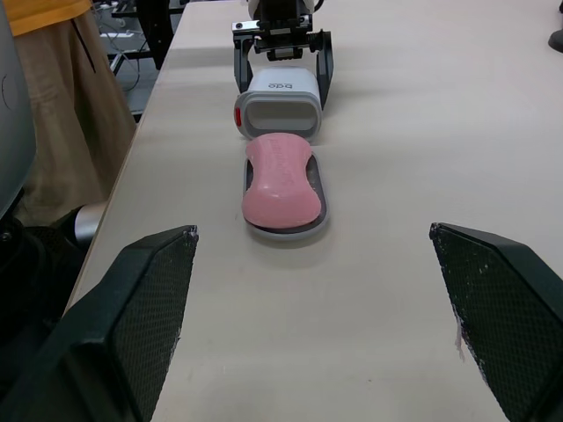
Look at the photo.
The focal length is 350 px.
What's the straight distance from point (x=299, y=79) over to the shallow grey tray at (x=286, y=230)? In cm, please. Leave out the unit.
15.1
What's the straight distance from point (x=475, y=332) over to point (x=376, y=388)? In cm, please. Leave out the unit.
6.9
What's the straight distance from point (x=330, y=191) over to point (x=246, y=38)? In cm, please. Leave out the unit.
19.6
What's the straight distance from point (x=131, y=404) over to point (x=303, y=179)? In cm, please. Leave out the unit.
17.5
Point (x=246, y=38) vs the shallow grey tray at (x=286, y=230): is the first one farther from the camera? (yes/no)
yes
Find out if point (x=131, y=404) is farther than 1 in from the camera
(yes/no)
yes
